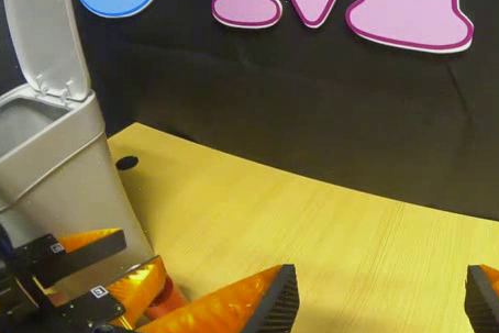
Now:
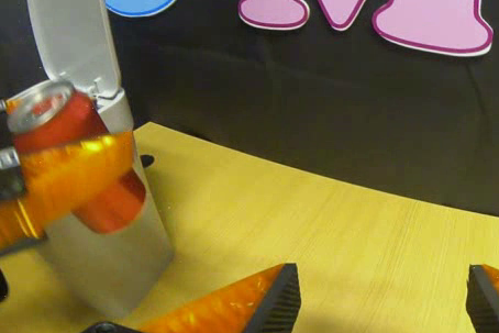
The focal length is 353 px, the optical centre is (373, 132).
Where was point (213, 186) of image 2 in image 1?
[195, 187]
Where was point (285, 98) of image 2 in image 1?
[263, 98]
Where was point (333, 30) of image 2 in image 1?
[306, 27]
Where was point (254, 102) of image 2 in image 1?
[234, 103]
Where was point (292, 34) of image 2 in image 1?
[266, 32]
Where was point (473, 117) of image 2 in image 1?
[455, 116]
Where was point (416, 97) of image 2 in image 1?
[395, 96]
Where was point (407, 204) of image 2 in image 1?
[391, 206]
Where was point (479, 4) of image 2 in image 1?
out of view
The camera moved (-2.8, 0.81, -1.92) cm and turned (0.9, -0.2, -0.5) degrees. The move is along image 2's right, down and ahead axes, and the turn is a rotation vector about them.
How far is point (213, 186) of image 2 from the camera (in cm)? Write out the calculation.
In image 1: (195, 187)
Lens distortion: too large to triangulate
Depth by eye ≈ 61.6 cm
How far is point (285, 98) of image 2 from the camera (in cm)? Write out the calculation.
In image 1: (263, 98)
Lens distortion: too large to triangulate
Depth by eye ≈ 56.6 cm
